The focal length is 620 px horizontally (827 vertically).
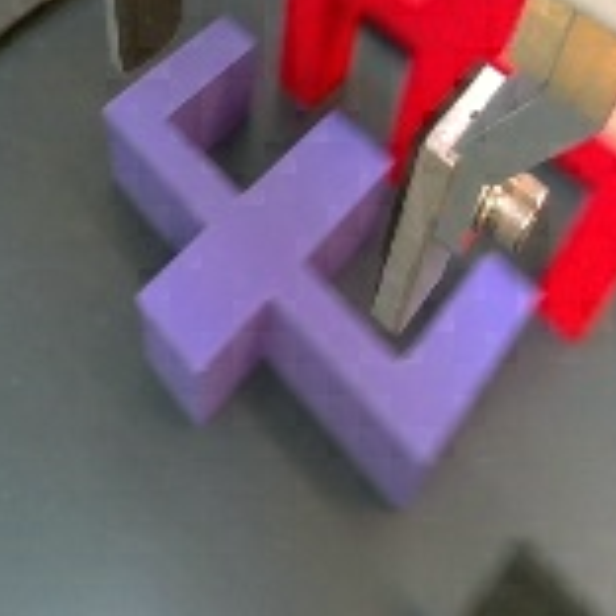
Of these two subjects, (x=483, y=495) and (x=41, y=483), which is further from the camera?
(x=483, y=495)

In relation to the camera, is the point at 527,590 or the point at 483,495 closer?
the point at 527,590

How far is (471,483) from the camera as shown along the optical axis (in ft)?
0.734

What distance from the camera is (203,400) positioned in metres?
0.207

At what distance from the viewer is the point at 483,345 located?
212 millimetres

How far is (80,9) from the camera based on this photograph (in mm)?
304

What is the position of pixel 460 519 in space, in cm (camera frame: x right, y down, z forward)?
(5.0, 5.3, 21.7)

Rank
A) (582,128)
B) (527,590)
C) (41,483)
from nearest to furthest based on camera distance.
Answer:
1. (582,128)
2. (527,590)
3. (41,483)

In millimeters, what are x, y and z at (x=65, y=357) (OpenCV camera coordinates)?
(-90, 14, 220)

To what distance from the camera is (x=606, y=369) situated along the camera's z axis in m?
0.252

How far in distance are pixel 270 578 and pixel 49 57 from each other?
21.3 cm

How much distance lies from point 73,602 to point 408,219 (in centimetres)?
13.8

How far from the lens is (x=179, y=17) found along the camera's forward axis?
6.65 inches

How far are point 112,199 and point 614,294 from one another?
209 millimetres

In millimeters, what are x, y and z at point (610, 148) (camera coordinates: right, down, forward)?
(94, -38, 208)

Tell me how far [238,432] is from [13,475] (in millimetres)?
78

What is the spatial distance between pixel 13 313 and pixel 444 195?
177mm

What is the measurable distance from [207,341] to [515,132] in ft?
0.392

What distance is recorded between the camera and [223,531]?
20.3 cm

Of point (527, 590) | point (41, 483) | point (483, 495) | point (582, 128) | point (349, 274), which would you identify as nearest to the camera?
point (582, 128)

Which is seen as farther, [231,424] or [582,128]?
[231,424]

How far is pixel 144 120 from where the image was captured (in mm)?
236

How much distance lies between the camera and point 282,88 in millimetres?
297
